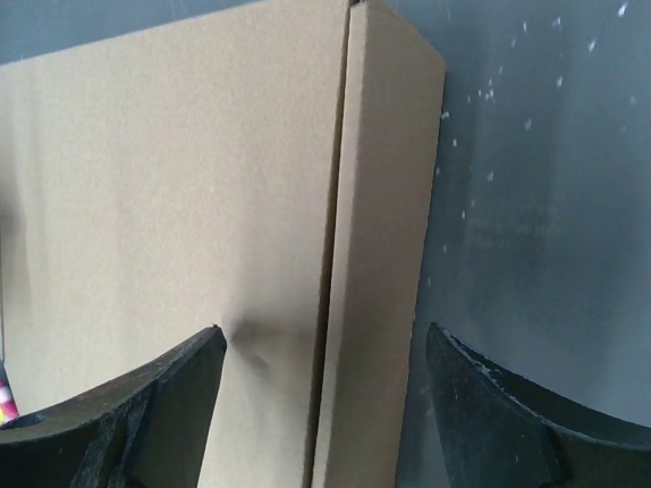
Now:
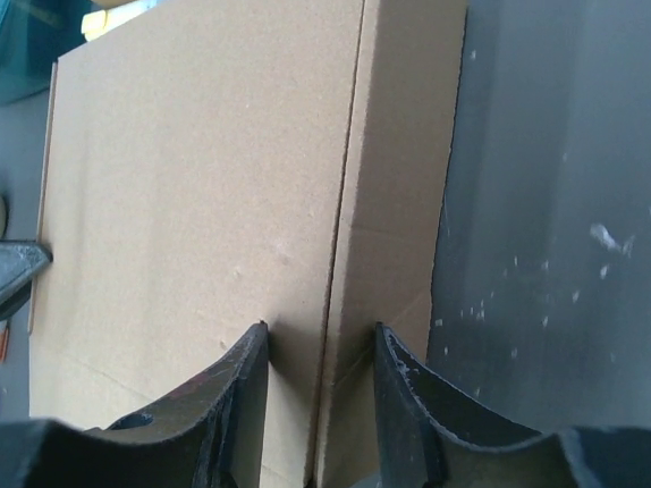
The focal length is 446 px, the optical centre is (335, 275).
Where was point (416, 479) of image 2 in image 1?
on the gripper
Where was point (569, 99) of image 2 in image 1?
out of view
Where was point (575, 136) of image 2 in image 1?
out of view
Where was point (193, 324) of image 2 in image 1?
[185, 134]
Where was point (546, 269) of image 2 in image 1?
[558, 26]
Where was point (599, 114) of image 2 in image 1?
out of view
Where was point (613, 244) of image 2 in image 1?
out of view
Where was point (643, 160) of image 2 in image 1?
out of view
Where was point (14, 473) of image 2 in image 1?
on the gripper
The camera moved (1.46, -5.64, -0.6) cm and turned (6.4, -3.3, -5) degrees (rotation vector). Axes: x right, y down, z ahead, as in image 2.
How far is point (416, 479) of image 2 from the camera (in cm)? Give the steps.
Match in image 1: it moves with the camera, so can't triangulate
Depth by eye ≈ 7.5 cm
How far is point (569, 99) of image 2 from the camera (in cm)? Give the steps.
Match in image 1: out of view, so can't triangulate
Depth by eye ≈ 15.2 cm
